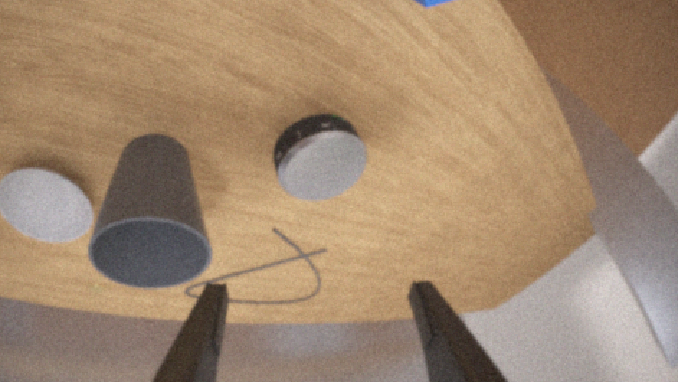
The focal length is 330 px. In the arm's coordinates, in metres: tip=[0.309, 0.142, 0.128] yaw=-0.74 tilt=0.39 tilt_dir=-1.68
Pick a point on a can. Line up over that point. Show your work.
Can: at (318, 157)
Where the gripper would land: (250, 66)
Gap right in the picture ≈ 0.047 m
Gap up in the picture ≈ -0.075 m
Picture right, in the arm's axes = (cos(yaw), sin(yaw)) = (cos(-0.74), sin(-0.74)) = (0.738, -0.674)
Picture up, in the arm's axes = (-sin(yaw), cos(yaw)) = (0.674, 0.738)
Move = gap right × picture right + gap up × picture up = 0.047 × (0.738, -0.674) + (-0.075) × (0.674, 0.738) = (-0.016, -0.087) m
Target = tip + move = (0.309, 0.142) + (-0.016, -0.087) = (0.293, 0.055) m
Length of the move = √((-0.016)² + (-0.087)²) = 0.088 m
Lined up already (within 0.02 m)? 0.088 ≥ 0.02, so no
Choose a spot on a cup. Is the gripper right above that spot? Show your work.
Cup: at (151, 195)
Where the gripper would land: (250, 66)
Gap right in the picture ≈ -0.081 m
Gap up in the picture ≈ -0.036 m
Picture right, in the arm's axes = (cos(yaw), sin(yaw)) = (cos(-0.74), sin(-0.74)) = (0.738, -0.674)
Picture up, in the arm's axes = (-sin(yaw), cos(yaw)) = (0.674, 0.738)
Move = gap right × picture right + gap up × picture up = -0.081 × (0.738, -0.674) + (-0.036) × (0.674, 0.738) = (-0.084, 0.028) m
Target = tip + move = (0.309, 0.142) + (-0.084, 0.028) = (0.225, 0.170) m
Length of the move = √((-0.084)² + 0.028²) = 0.089 m
Lined up (within 0.02 m)? 0.089 ≥ 0.02, so no
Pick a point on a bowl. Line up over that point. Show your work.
Bowl: at (43, 205)
Where the gripper would land: (250, 66)
Gap right in the picture ≈ -0.229 m
Gap up in the picture ≈ -0.093 m
Picture right, in the arm's axes = (cos(yaw), sin(yaw)) = (cos(-0.74), sin(-0.74)) = (0.738, -0.674)
Picture up, in the arm's axes = (-sin(yaw), cos(yaw)) = (0.674, 0.738)
Move = gap right × picture right + gap up × picture up = -0.229 × (0.738, -0.674) + (-0.093) × (0.674, 0.738) = (-0.232, 0.086) m
Target = tip + move = (0.309, 0.142) + (-0.232, 0.086) = (0.077, 0.228) m
Length of the move = √((-0.232)² + 0.086²) = 0.247 m
Lined up already (within 0.02 m)? 0.247 ≥ 0.02, so no
